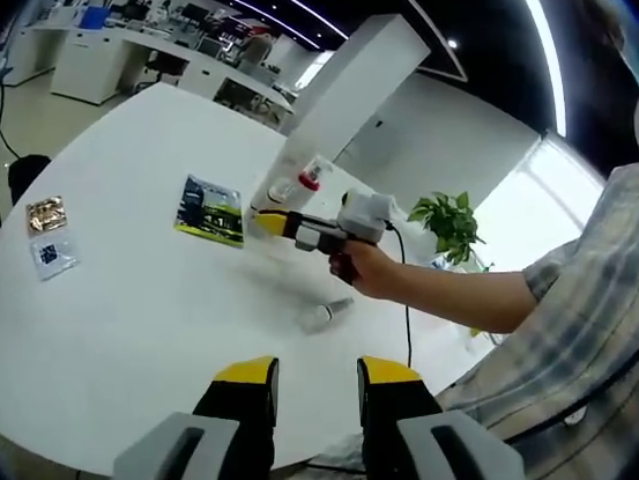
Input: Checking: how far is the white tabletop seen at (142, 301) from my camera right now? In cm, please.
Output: ~20.8 centimetres
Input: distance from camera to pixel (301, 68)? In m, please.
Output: ~5.053 metres
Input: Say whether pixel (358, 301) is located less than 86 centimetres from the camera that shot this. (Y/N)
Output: Y
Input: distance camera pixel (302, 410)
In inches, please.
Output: ~9.3 inches
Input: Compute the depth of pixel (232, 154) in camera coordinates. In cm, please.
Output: ~60.1 centimetres
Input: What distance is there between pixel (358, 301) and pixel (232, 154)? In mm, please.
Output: ~487 millimetres
